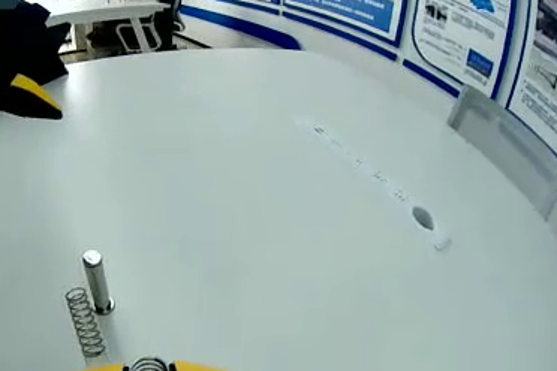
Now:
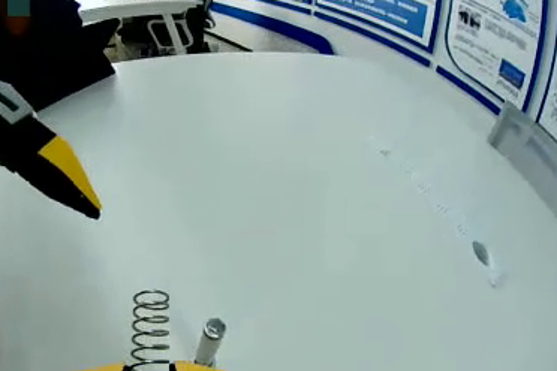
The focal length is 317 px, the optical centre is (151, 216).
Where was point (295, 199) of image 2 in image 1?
[216, 170]
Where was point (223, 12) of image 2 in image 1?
[193, 15]
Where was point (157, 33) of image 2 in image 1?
[125, 37]
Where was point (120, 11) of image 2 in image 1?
[89, 15]
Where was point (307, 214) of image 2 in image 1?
[226, 183]
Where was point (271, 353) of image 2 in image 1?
[175, 299]
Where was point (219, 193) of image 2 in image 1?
[143, 168]
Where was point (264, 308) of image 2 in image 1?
[171, 260]
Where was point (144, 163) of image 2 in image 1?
[80, 146]
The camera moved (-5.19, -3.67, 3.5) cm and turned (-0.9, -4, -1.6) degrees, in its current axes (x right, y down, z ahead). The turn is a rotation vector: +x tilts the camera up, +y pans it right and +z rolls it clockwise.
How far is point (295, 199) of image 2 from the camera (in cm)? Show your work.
Same point in image 1: (216, 170)
Lens distortion: too large to triangulate
Estimated depth ≈ 30.7 cm
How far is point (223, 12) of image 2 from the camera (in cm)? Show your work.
Same point in image 1: (193, 15)
Lens distortion: too large to triangulate
Estimated depth ≈ 340.9 cm
